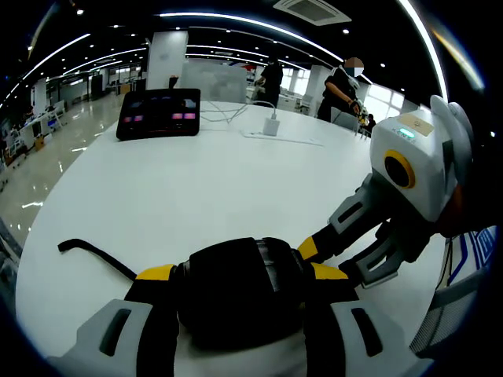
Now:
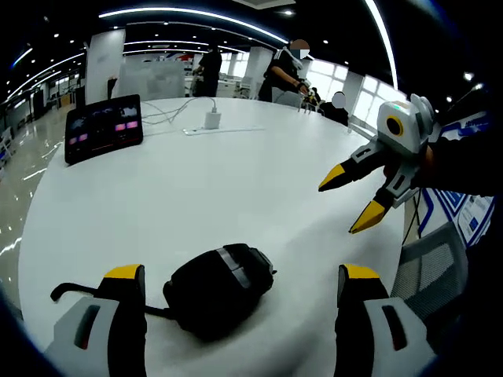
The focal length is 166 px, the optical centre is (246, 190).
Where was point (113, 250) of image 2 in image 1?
[140, 223]
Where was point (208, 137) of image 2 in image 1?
[264, 142]
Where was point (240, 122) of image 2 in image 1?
[297, 135]
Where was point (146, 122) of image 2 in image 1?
[204, 117]
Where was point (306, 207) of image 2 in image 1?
hidden
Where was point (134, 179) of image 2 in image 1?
[182, 165]
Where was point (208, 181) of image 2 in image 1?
[258, 181]
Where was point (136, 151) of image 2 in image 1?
[189, 141]
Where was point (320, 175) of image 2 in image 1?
hidden
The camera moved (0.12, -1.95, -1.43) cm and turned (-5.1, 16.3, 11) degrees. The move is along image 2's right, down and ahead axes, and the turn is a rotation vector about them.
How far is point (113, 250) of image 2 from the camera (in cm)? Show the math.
In image 1: (140, 223)
Lens distortion: too large to triangulate
Depth by eye ~ 14.9 cm
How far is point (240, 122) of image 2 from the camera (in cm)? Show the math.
In image 1: (297, 135)
Lens distortion: small
Corrected for the turn = (297, 135) rotated by (5.1, -16.3, -11) degrees = (237, 116)
Shift in y = 116 - 122 = -6 px, too small to triangulate
Depth by eye ~ 61.2 cm
